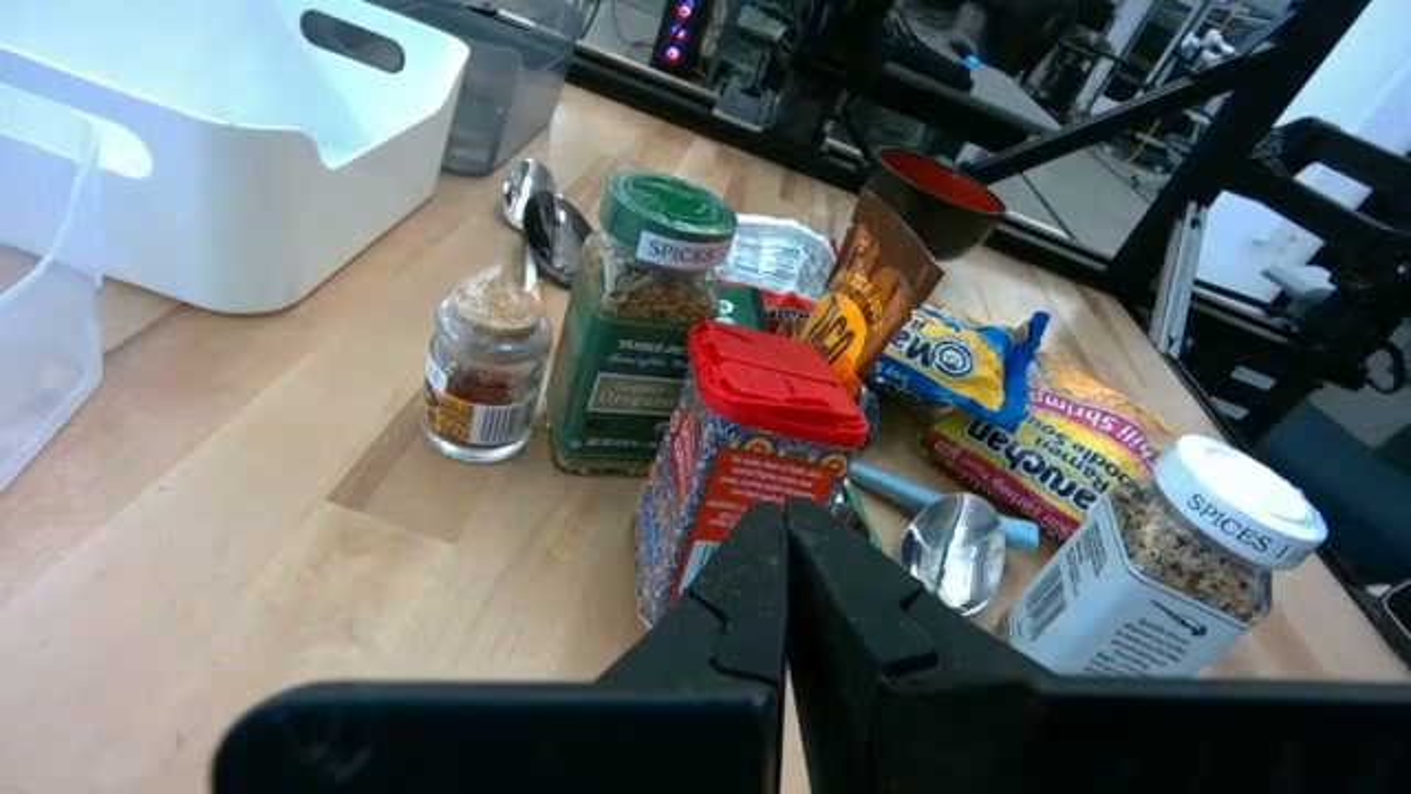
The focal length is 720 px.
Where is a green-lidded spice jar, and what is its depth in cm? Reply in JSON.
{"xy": [640, 320], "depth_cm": 22.9}
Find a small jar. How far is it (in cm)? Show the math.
Pixel: (488, 362)
Endpoints: (464, 459), (506, 272)
Apparent size = √((506 − 464)² + (459 − 272)²) = 192 px
Real size ≈ 6.8 cm
Distance = focal length × real size / apparent size = 720 × 6.8 / 192 = 25.5 cm
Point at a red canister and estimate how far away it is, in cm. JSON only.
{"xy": [739, 451], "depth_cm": 18.3}
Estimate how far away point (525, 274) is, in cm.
36.6
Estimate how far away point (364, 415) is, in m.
0.26
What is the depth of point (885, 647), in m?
0.06
